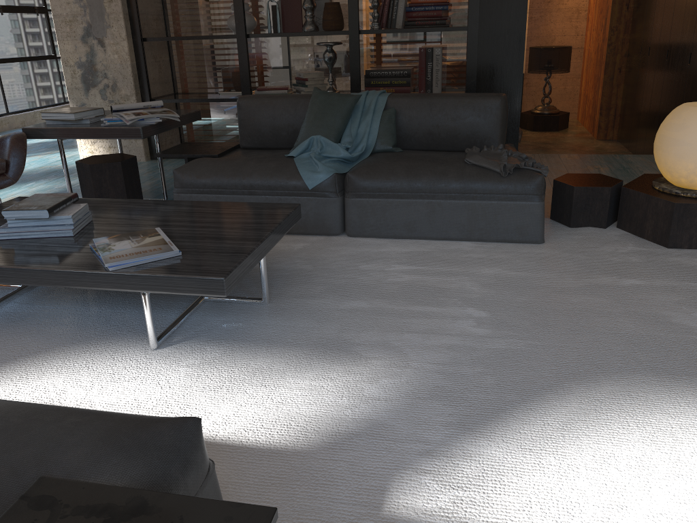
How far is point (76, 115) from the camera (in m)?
3.745
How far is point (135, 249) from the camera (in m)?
2.239
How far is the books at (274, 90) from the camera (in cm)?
538.2
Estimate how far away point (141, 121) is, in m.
3.681
